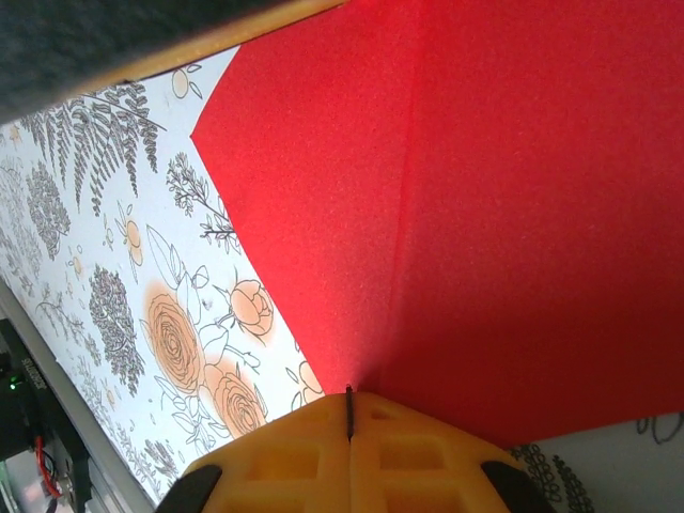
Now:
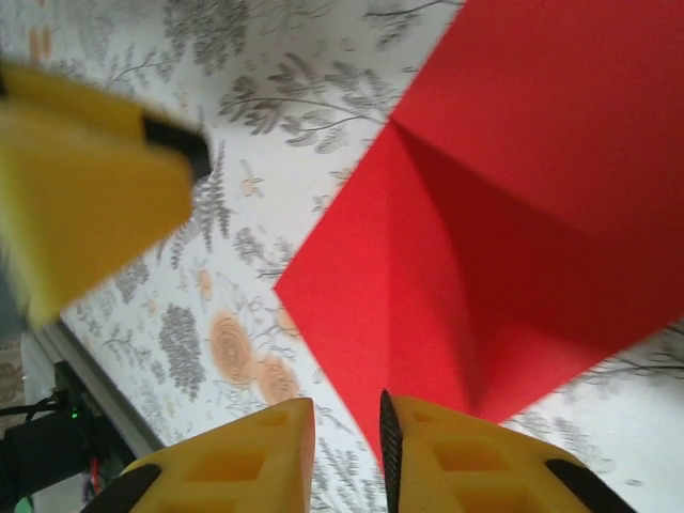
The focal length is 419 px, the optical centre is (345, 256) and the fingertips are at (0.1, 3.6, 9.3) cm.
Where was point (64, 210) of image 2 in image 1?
out of view
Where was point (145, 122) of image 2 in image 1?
out of view
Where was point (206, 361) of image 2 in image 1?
[143, 349]
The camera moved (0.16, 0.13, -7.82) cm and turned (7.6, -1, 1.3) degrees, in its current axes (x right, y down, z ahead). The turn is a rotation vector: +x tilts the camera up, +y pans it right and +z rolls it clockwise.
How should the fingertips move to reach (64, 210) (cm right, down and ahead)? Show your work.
In image 1: out of view, so can't triangulate
Depth ≈ 7.3 cm
Right of the camera = (x - centre x) · depth / focal length = (64 - 345) · 7.3 / 419 = -4.9 cm
Down from the camera = (y - centre y) · depth / focal length = (210 - 256) · 7.3 / 419 = -0.8 cm
Offset = (right, down, depth) - fingertips = (-4.9, -0.8, 7.3) - (0.1, 3.6, 9.3) = (-5.0, -4.4, -2.0) cm
Between the fingers? no
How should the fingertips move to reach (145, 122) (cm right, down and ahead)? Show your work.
In image 1: out of view, so can't triangulate
Depth ≈ 13.0 cm
Right of the camera = (x - centre x) · depth / focal length = (145 - 345) · 13.0 / 419 = -6.2 cm
Down from the camera = (y - centre y) · depth / focal length = (122 - 256) · 13.0 / 419 = -4.2 cm
Offset = (right, down, depth) - fingertips = (-6.2, -4.2, 13.0) - (0.1, 3.6, 9.3) = (-6.3, -7.8, 3.7) cm
Between the fingers? no
